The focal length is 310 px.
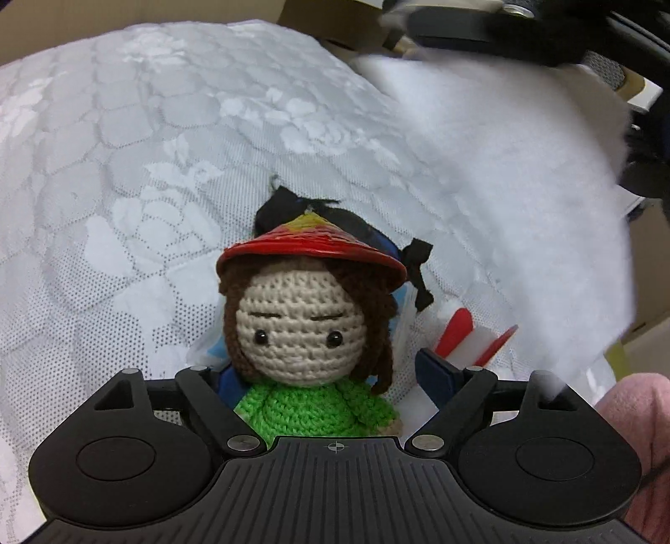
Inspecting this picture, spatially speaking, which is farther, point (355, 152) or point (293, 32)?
point (293, 32)

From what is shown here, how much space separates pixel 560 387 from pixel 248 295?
0.366 feet

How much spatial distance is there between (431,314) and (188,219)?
0.21 m

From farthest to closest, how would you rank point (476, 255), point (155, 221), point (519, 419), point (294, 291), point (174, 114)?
point (476, 255) → point (174, 114) → point (155, 221) → point (294, 291) → point (519, 419)

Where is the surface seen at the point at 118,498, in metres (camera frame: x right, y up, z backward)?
(-0.040, -0.041, -0.036)

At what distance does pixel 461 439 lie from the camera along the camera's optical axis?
0.06 m

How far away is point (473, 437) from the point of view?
6.0cm

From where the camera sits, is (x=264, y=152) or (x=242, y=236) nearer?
(x=242, y=236)

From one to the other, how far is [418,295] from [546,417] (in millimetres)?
184

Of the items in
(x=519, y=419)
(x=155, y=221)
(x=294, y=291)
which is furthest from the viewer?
(x=155, y=221)

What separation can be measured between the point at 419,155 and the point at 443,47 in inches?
13.46

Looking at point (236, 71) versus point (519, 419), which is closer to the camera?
point (519, 419)

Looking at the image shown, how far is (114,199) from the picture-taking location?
19.3 centimetres

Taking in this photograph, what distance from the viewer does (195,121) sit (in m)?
0.27

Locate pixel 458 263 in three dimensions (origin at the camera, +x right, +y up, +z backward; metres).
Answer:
(0.131, 0.015, -0.316)

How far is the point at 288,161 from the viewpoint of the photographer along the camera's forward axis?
11.42 inches

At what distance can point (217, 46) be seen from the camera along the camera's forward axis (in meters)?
0.39

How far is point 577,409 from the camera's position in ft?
0.20

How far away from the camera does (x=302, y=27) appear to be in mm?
1157

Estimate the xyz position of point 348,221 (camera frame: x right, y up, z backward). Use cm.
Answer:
(1.0, 4.2, -23.7)

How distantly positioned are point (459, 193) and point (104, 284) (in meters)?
0.41

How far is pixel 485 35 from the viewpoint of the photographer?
6.5 centimetres
